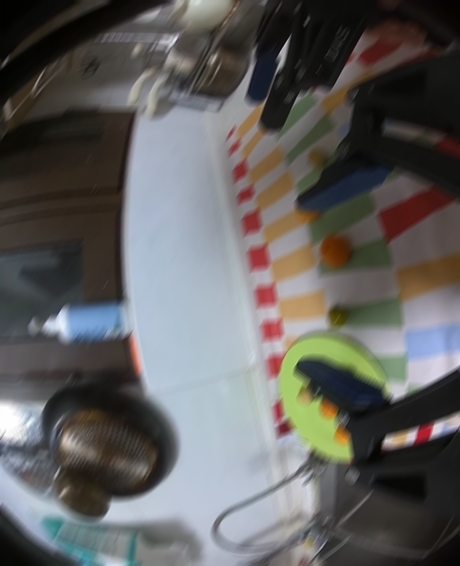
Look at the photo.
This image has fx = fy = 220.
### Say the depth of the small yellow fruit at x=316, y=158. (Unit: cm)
25.2

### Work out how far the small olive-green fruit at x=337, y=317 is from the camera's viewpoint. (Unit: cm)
25.4

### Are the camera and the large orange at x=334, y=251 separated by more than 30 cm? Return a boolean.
false

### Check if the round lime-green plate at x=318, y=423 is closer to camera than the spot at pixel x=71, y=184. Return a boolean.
true

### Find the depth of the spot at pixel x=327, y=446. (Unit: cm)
26.6

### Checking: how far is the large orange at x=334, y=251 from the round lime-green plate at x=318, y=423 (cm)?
28.1

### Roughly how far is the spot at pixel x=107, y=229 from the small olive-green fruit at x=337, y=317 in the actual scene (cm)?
44.3

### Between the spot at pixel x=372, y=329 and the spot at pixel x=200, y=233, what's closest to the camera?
spot at pixel x=372, y=329

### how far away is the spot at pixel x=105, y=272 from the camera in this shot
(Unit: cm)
36.1

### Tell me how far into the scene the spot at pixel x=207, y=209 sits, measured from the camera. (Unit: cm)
42.4

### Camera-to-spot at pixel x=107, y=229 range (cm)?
37.8

